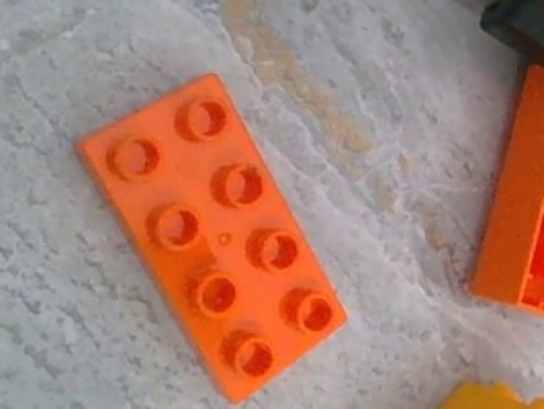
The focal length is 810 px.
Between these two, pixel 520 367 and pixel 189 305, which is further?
pixel 520 367

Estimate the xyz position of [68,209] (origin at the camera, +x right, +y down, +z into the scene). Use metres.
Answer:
(-0.041, 0.001, 0.170)

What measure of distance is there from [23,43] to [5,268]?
0.146ft

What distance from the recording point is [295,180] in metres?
0.188

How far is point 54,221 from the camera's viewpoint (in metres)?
0.169

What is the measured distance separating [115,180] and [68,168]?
0.012 meters

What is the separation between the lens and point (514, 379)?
21.5cm

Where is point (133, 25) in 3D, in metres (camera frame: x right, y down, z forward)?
(-0.029, -0.038, 0.173)

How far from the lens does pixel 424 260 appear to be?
0.203m

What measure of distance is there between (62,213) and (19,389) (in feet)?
0.115

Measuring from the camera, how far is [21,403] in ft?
0.553

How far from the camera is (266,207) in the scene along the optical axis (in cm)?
17.6

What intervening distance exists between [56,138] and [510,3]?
0.101 meters

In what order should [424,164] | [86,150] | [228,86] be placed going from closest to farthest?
[86,150] → [228,86] → [424,164]

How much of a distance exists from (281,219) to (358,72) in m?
0.043

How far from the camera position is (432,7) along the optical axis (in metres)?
0.201

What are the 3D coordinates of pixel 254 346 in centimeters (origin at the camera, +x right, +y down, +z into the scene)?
(-0.3, 3.0, 17.6)

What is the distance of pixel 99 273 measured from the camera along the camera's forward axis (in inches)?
6.81

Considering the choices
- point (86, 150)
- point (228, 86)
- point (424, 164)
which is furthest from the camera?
point (424, 164)

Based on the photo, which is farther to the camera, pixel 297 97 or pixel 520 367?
pixel 520 367

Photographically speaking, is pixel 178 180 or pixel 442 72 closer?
pixel 178 180

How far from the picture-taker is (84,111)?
0.558 ft

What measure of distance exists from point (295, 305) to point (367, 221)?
0.106ft
